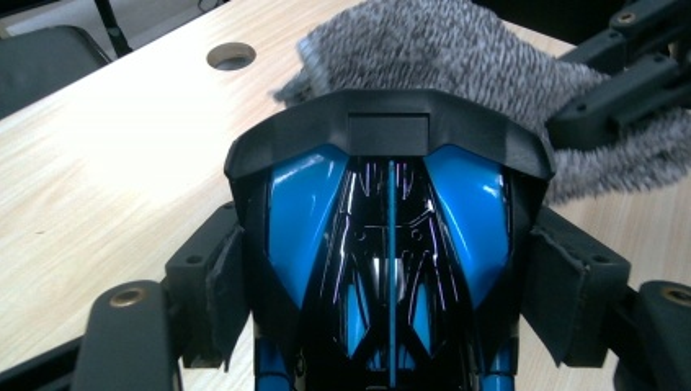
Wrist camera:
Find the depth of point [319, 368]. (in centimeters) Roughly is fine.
8 centimeters
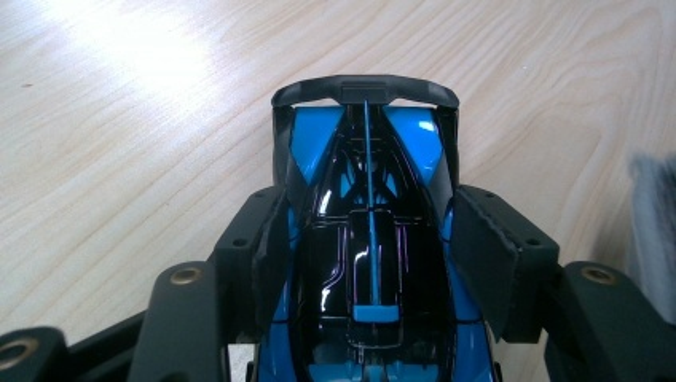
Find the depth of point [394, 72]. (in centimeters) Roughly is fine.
18 centimeters
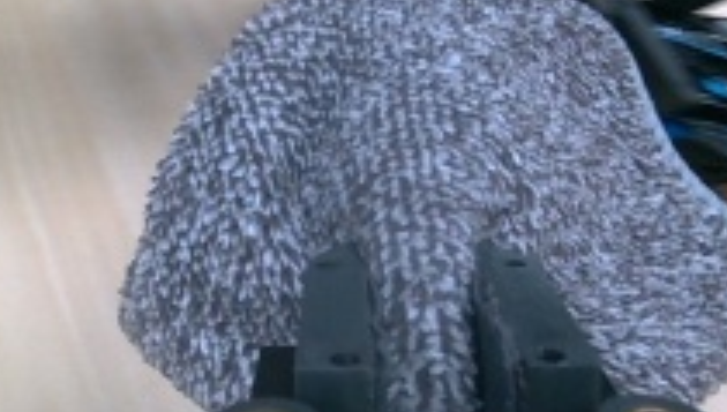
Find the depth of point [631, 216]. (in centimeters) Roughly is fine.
15 centimeters
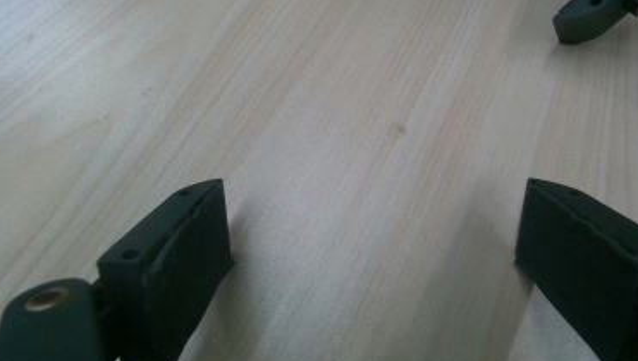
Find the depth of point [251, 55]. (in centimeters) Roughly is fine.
14 centimeters
